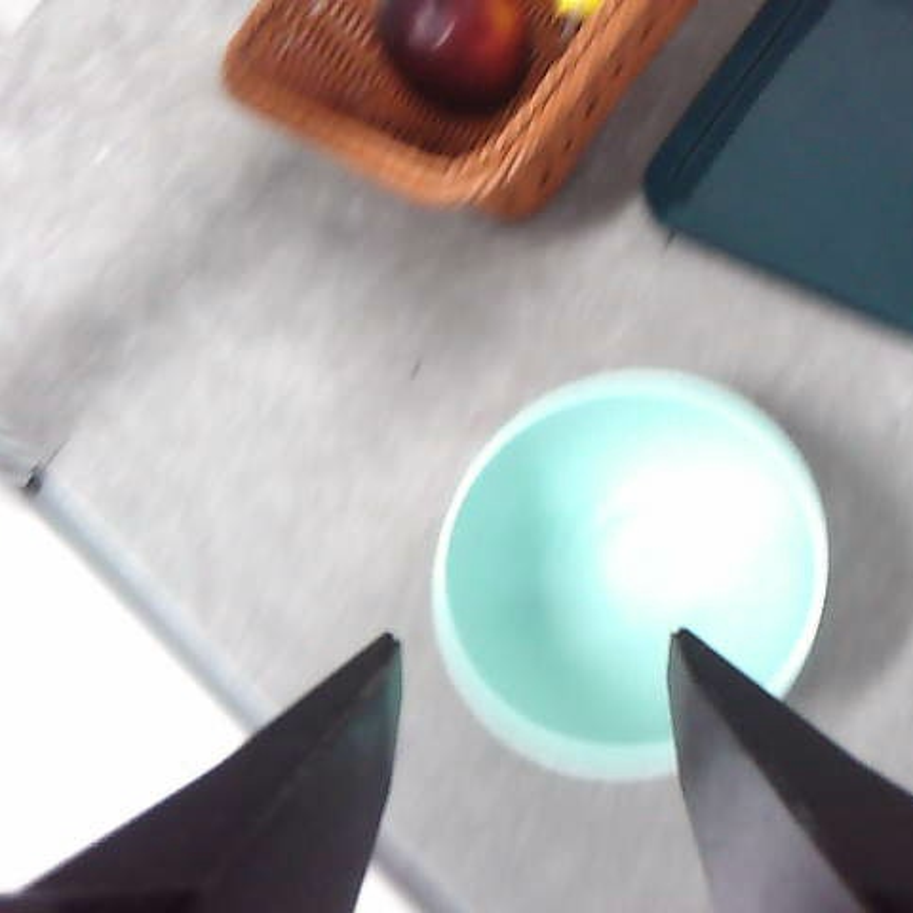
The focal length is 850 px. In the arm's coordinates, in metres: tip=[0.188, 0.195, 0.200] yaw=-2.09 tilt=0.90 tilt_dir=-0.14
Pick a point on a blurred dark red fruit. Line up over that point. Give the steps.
Blurred dark red fruit: pixel (461, 42)
Going straight down, the gripper lands at: (768, 774)
Offset right in the image ~ -0.081 m
Offset up in the image ~ 0.283 m
Image right, in the arm's axes = (cos(yaw), sin(yaw)) = (cos(-2.09), sin(-2.09)) = (-0.496, -0.868)
Image up, in the arm's axes = (-sin(yaw), cos(yaw)) = (0.868, -0.496)
Move = offset right * image right + offset up * image up = -0.081 * (-0.496, -0.868) + 0.283 * (0.868, -0.496) = (0.286, -0.070) m
New position = tip + move = (0.188, 0.195) + (0.286, -0.070) = (0.474, 0.125) m
Length of the move = sqrt(0.286**2 + (-0.070)**2) = 0.294 m
Lined up before the move (within 0.02 m)? 0.294 >= 0.02, so no
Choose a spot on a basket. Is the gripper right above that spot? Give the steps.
Basket: pixel (480, 155)
Going straight down, the gripper lands at: (768, 774)
Offset right in the image ~ -0.068 m
Offset up in the image ~ 0.213 m
Image right, in the arm's axes = (cos(yaw), sin(yaw)) = (cos(-2.09), sin(-2.09)) = (-0.496, -0.868)
Image up, in the arm's axes = (-sin(yaw), cos(yaw)) = (0.868, -0.496)
Move = offset right * image right + offset up * image up = -0.068 * (-0.496, -0.868) + 0.213 * (0.868, -0.496) = (0.219, -0.047) m
New position = tip + move = (0.188, 0.195) + (0.219, -0.047) = (0.407, 0.148) m
Length of the move = sqrt(0.219**2 + (-0.047)**2) = 0.224 m
Lined up (within 0.02 m)? 0.224 >= 0.02, so no
